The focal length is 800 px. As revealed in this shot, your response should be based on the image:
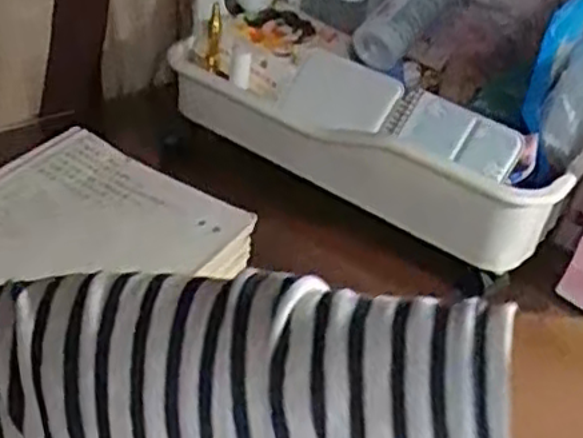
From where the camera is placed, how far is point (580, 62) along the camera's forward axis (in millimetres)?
626

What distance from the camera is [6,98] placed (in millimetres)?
739

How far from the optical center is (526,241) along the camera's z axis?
61.4cm

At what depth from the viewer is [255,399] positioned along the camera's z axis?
0.789ft

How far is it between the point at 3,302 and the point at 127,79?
63.6 centimetres

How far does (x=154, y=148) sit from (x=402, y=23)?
0.825ft

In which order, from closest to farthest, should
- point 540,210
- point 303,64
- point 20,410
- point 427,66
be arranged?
point 20,410, point 540,210, point 303,64, point 427,66

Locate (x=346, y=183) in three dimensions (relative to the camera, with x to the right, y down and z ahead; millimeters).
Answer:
(44, -29, 649)

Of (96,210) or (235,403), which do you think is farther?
(96,210)

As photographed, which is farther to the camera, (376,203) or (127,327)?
(376,203)

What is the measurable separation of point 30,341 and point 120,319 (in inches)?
1.25

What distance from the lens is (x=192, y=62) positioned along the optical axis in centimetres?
72.0

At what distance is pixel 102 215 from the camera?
1.963 ft

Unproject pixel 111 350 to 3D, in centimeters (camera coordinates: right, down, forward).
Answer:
(-5.6, 4.1, 24.7)

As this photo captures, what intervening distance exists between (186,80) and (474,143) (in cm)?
26.5

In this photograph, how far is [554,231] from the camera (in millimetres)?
688

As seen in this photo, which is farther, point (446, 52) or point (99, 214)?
point (446, 52)

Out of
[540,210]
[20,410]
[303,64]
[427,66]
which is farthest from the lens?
[427,66]

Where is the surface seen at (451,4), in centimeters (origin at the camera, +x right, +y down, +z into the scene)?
(14.7, -19.7, 74.2)

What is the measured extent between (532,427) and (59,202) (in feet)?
1.454

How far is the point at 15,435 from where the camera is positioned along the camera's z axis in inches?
9.78

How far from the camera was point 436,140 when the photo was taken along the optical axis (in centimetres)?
61.8

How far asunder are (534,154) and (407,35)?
17.2 cm
